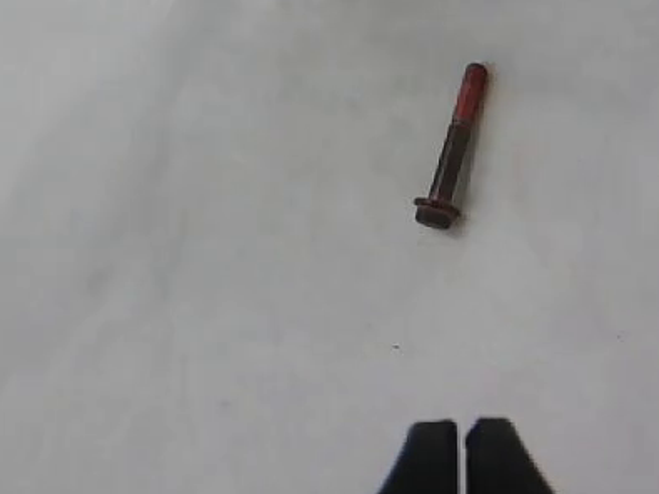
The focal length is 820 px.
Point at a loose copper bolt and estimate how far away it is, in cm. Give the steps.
Position in the image: (454, 144)
Endpoints: (433, 226), (467, 67)
Span in pixels = √((467 - 433)² + (226 - 67)²) = 163 px
Physical span ≈ 7.0 cm
Distance from the camera = focal length · physical span / span in pixels = 820 · 7.0 / 163 = 35.2 cm
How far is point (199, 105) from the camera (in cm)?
43.7
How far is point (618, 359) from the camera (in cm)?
30.8
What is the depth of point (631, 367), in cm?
30.5
